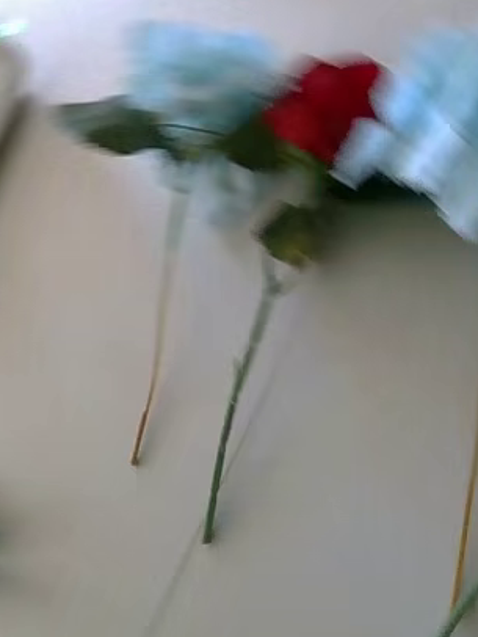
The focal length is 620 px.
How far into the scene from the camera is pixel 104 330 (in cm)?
51.8

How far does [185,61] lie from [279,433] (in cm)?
24.0

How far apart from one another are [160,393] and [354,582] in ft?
0.627

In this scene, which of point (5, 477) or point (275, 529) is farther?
point (5, 477)

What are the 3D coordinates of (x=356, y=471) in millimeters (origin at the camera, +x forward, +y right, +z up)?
(351, 65, -85)

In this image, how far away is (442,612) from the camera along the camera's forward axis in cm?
30.7

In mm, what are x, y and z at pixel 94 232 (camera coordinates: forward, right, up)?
(565, -134, 80)

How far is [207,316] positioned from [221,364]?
0.041 metres

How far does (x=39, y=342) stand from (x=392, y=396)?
13.69 inches

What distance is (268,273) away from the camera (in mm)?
428

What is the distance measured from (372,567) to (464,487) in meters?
0.065

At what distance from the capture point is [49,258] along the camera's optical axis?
1.965 feet

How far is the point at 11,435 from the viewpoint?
556 mm

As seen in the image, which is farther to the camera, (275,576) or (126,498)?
(126,498)

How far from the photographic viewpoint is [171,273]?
1.597ft

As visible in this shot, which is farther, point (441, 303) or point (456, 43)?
point (441, 303)

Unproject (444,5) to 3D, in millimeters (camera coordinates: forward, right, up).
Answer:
(398, 136, 208)

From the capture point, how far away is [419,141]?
28.0cm

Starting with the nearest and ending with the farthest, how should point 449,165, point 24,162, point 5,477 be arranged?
point 449,165 < point 5,477 < point 24,162

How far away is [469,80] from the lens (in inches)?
10.13

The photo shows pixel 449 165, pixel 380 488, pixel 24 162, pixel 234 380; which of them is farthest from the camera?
pixel 24 162

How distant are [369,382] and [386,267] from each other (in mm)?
70

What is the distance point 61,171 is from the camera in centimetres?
62.9
